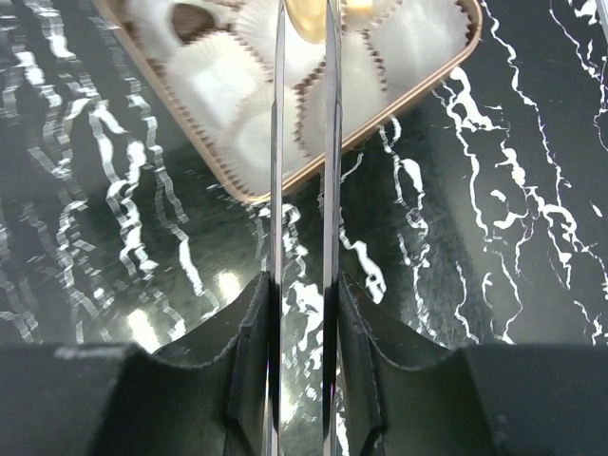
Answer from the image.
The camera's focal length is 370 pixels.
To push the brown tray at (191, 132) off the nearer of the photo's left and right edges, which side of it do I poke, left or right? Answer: right
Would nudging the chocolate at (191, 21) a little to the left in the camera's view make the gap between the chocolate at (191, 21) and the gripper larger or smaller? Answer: larger
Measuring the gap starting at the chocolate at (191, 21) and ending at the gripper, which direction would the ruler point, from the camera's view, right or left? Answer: right
